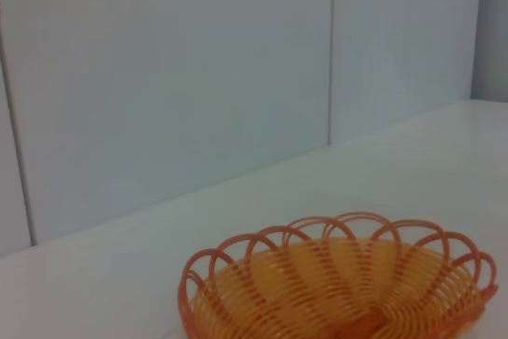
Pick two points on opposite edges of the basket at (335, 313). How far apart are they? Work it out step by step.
Real size ≈ 14.9 cm
Edge pixels: (179, 307), (485, 307)
Size in pixels = 485 - 179 = 306 px
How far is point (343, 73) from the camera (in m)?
0.681
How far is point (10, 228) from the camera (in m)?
0.444
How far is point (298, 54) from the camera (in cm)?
62.0
